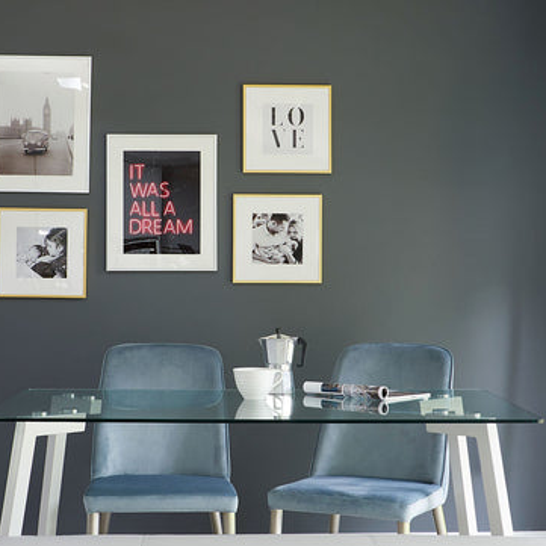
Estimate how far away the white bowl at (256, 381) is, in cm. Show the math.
Endpoints: (234, 382), (280, 382)
Real size ≈ 12.7 cm
Size in pixels = 280 - 234 = 46 px
Focal length ≈ 1070 px
Depth = focal length * real size / size in pixels = 1070 * 12.7 / 46 = 295.4 cm
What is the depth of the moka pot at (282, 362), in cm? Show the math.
Endpoints: (279, 329), (279, 394)
Real size ≈ 19.2 cm
Size in pixels = 394 - 329 = 65 px
Depth = focal length * real size / size in pixels = 1070 * 19.2 / 65 = 316.1 cm
